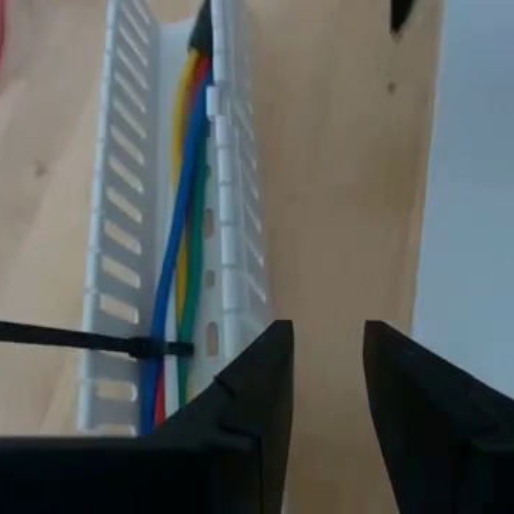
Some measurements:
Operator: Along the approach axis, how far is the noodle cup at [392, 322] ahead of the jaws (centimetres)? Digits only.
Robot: noodle cup not visible
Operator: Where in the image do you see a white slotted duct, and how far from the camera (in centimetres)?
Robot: [117, 186], 19.2 centimeters
